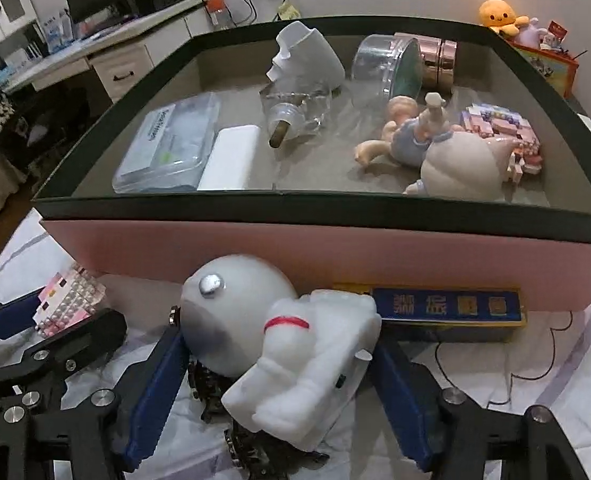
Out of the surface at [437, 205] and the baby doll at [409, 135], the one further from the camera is the baby doll at [409, 135].
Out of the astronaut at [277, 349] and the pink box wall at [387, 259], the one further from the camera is the pink box wall.
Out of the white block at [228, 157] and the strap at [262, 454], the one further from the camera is the white block.
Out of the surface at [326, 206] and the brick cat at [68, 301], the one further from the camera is the brick cat at [68, 301].
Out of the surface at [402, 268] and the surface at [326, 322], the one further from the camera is the surface at [402, 268].
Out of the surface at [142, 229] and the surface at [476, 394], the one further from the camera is the surface at [142, 229].
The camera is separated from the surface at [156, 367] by 84 millimeters.
